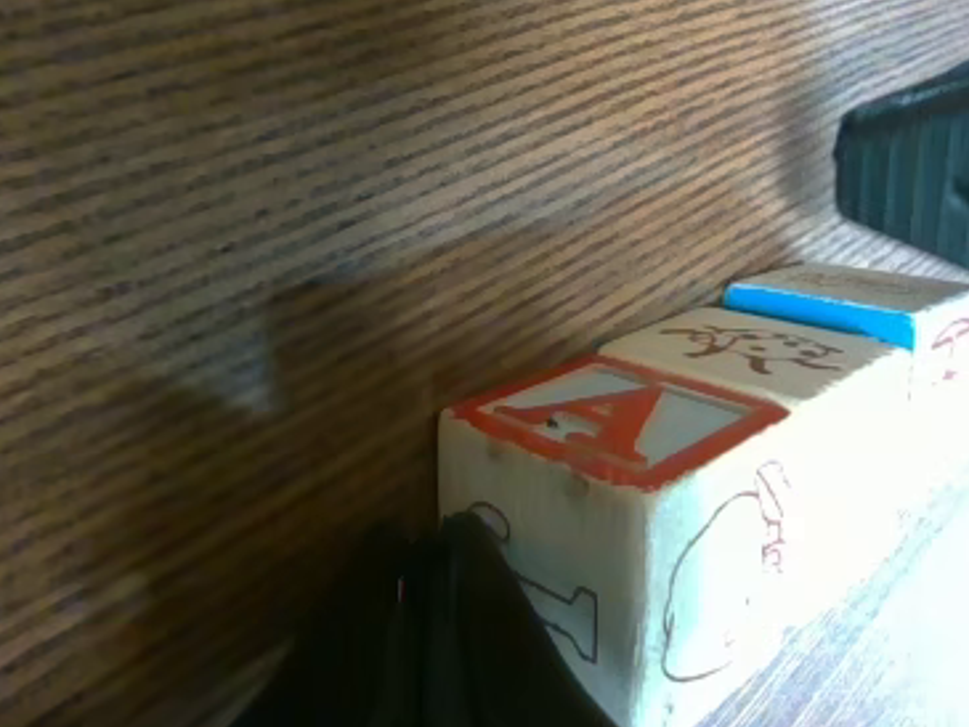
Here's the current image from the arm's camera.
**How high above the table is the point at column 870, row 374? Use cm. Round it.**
3

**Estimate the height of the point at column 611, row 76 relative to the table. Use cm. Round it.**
0

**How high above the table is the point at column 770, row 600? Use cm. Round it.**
3

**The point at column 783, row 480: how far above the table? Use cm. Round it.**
3

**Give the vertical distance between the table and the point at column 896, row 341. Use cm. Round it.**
3

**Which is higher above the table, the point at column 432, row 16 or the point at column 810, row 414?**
point at column 810, row 414

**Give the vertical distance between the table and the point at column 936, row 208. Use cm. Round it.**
3

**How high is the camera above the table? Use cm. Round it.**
7

